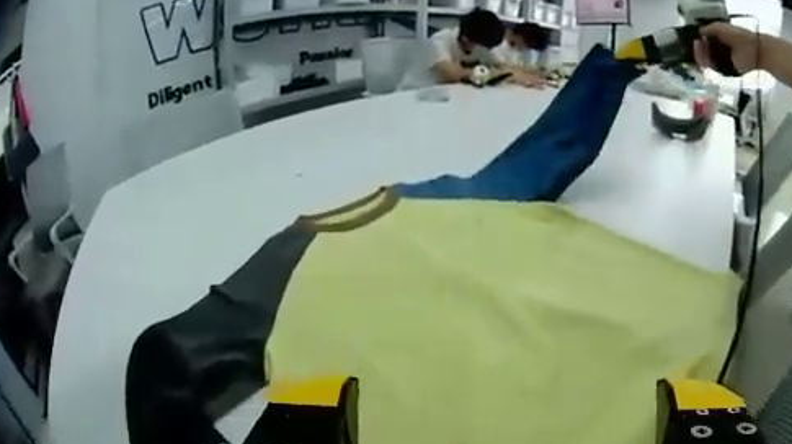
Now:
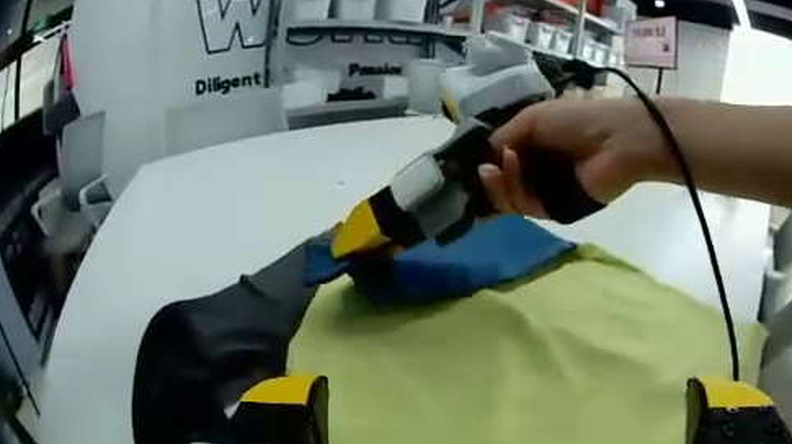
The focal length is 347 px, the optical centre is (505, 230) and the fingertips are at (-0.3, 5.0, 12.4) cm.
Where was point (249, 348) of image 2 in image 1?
[227, 359]
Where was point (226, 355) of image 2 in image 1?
[206, 370]
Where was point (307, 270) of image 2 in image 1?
[275, 269]
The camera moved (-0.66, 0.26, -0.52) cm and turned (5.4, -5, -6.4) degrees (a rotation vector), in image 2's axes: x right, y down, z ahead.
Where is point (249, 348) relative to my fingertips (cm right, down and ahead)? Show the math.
Same point in image 1: (227, 359)
Lens distortion: too large to triangulate
Estimated depth ≈ 17.5 cm
Right of the camera ≈ -17.2 cm
Down from the camera ≈ 7.9 cm
From the fingertips = (right, down, depth) − fingertips = (-17.2, 7.9, 17.5) − (-0.3, 5.0, 12.4) = (-16.9, 2.9, 5.1) cm
Would the fingertips close on that exact spot? no
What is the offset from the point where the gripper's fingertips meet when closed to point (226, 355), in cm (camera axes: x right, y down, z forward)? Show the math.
Same point in image 1: (206, 370)
Lens distortion: too large to triangulate
Estimated depth ≈ 15.9 cm
Right of the camera ≈ -18.2 cm
Down from the camera ≈ 8.1 cm
From the fingertips = (right, down, depth) − fingertips = (-18.2, 8.1, 15.9) − (-0.3, 5.0, 12.4) = (-17.9, 3.1, 3.5) cm
Would the fingertips close on that exact spot? no
